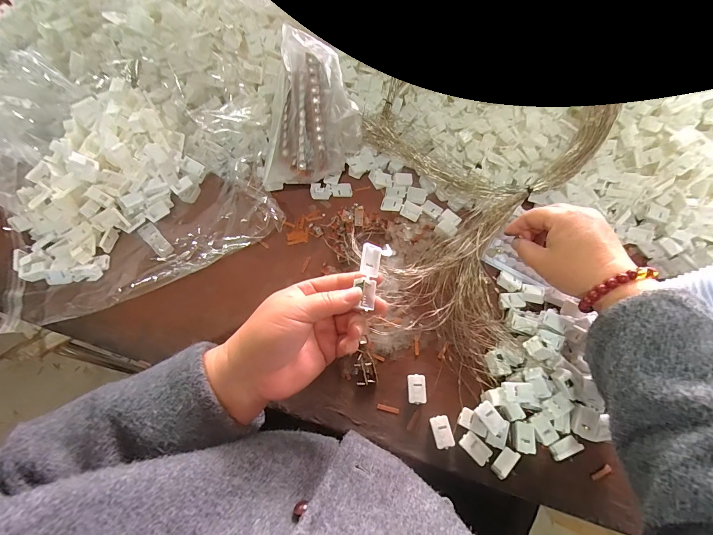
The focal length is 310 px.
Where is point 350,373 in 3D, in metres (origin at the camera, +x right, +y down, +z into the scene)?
(-0.006, 0.113, 0.331)

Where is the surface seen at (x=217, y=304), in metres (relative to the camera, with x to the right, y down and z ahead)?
(-0.164, 0.044, 0.369)

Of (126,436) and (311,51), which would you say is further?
(311,51)

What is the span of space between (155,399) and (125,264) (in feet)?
0.70

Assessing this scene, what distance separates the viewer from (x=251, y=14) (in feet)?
1.45

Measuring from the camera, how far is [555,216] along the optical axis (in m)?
0.29

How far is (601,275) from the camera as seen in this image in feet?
0.86

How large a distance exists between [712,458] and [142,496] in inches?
12.56

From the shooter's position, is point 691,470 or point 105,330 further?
point 105,330

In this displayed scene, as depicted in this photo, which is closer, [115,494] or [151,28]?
[115,494]

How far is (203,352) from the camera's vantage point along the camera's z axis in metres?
0.24

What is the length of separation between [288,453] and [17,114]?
55.7 centimetres

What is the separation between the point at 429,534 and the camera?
0.19 meters

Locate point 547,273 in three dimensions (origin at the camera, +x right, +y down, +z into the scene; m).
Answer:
(0.183, 0.006, 0.298)

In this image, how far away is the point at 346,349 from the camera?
10.23 inches

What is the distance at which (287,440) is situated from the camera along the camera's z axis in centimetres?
26.6

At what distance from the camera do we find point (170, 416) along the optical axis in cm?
21.5

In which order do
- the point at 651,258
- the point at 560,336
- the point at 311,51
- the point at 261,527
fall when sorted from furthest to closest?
the point at 651,258 → the point at 311,51 → the point at 560,336 → the point at 261,527

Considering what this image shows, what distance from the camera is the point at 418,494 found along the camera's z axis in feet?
0.73

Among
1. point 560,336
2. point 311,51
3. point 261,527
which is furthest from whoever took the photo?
point 311,51

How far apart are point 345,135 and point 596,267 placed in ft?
1.02

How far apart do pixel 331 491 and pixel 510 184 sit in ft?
1.36

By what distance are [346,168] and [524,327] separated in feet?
0.99
